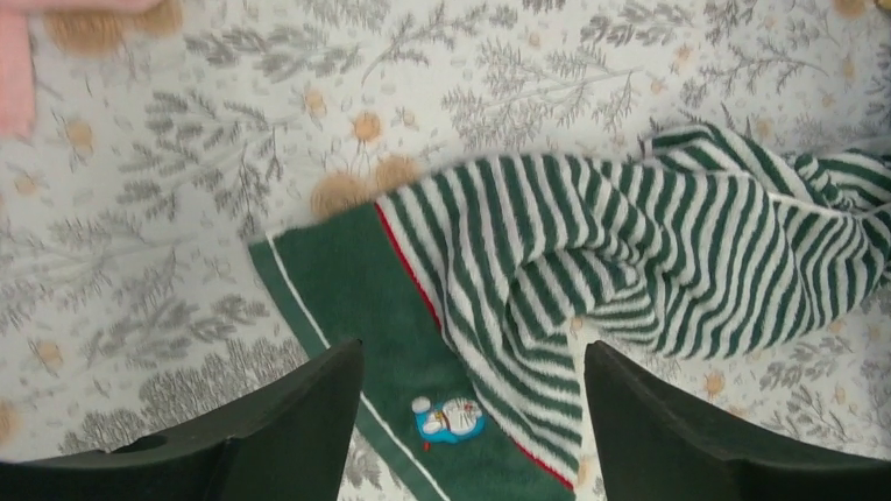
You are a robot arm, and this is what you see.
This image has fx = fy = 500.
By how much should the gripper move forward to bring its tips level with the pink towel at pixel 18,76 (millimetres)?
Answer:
196 millimetres
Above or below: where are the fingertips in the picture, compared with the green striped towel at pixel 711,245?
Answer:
Below
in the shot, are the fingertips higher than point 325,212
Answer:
No
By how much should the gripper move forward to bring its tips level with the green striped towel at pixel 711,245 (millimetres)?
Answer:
184 millimetres
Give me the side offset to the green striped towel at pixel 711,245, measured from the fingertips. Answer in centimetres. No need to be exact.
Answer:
17 centimetres to the right
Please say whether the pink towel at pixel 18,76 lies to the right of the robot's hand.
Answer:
No
